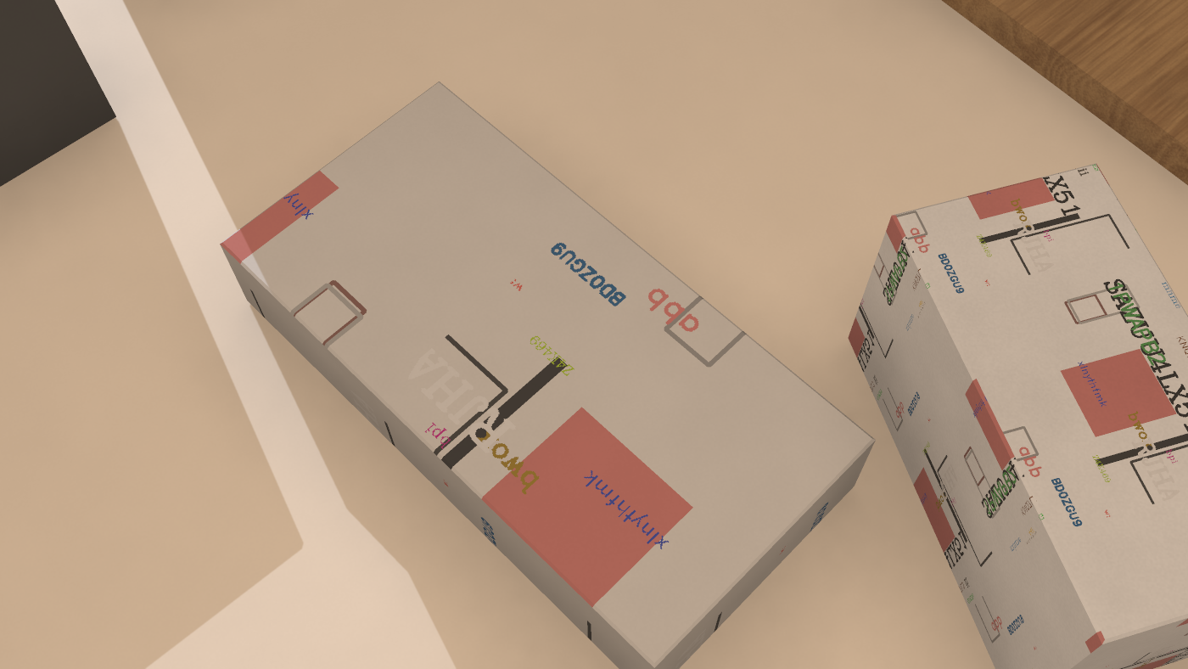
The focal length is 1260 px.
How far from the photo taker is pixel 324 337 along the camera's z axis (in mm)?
374

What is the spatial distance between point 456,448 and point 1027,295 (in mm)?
162

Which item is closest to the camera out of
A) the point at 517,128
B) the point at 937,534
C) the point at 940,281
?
the point at 940,281

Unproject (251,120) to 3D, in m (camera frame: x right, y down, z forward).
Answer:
(-0.124, -0.078, 0.459)

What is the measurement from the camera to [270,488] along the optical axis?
39.0 cm

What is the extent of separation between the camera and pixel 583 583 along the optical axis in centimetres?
33.7

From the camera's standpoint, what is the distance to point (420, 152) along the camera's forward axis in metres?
0.406

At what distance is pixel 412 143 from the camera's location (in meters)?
0.408

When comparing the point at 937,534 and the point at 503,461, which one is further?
the point at 937,534

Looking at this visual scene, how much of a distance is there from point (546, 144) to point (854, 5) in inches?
5.29

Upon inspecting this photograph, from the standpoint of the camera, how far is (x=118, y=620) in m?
0.370

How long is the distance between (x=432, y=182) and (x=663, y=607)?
0.154 m

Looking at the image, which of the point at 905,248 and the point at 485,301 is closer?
the point at 905,248

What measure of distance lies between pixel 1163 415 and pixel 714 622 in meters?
0.131

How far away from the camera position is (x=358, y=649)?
365 mm

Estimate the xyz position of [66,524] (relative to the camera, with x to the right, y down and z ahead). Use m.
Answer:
(-0.161, 0.058, 0.384)

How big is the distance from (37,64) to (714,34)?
239 millimetres

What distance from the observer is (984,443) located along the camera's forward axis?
0.329 meters

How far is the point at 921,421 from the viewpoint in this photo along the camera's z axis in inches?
14.51

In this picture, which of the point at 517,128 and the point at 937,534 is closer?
the point at 937,534

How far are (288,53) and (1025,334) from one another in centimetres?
28.9

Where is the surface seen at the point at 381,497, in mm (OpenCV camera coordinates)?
(-65, 50, 388)

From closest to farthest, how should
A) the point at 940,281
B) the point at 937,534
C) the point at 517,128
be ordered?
the point at 940,281 < the point at 937,534 < the point at 517,128
